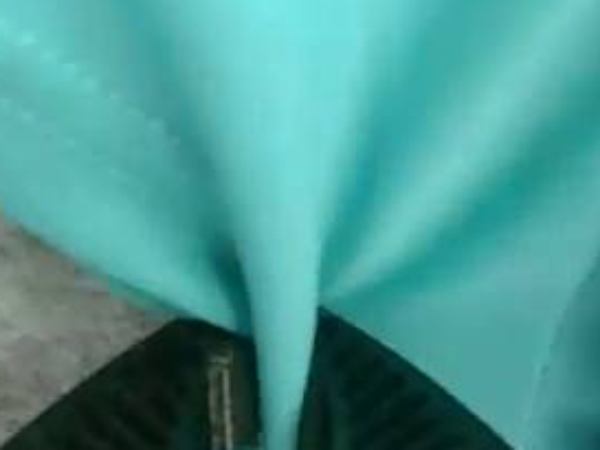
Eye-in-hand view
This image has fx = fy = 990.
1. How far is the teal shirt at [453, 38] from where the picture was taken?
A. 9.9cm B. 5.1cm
A
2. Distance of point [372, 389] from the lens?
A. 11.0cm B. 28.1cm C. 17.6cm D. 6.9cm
A
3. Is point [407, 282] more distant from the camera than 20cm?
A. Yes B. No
B
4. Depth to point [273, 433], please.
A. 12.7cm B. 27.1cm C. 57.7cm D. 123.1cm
A
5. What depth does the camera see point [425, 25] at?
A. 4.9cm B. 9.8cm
B
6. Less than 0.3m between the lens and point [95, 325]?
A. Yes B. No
A
